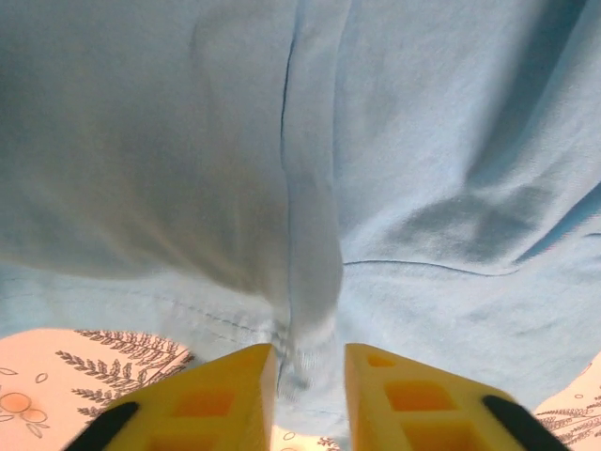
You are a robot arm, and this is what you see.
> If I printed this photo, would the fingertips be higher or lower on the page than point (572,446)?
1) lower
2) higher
2
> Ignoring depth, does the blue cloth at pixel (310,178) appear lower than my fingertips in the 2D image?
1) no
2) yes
1
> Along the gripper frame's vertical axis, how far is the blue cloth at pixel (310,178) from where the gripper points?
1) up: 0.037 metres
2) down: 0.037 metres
1
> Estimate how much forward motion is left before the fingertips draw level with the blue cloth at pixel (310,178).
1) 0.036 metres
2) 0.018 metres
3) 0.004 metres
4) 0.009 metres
1
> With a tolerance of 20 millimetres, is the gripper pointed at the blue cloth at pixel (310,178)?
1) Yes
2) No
2
